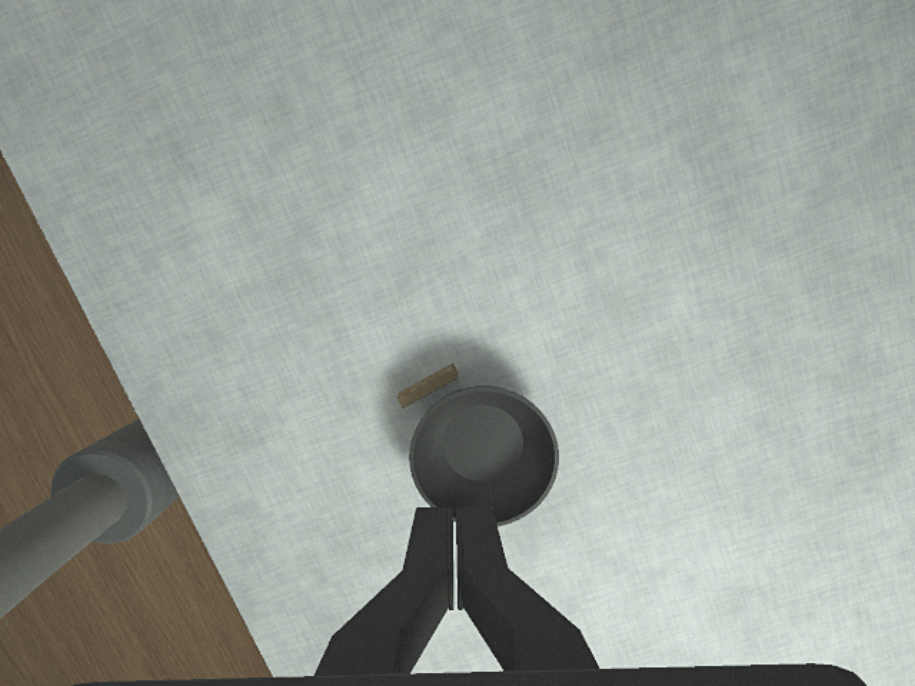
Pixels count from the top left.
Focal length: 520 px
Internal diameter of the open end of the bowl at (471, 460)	115 mm
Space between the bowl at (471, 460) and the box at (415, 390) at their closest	9 mm
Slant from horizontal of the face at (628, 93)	0°
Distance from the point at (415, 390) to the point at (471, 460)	84 mm
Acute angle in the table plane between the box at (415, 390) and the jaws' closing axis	29°
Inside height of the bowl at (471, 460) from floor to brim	33 mm
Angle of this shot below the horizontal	79°
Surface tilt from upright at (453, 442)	90°
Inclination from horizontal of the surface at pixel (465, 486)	39°
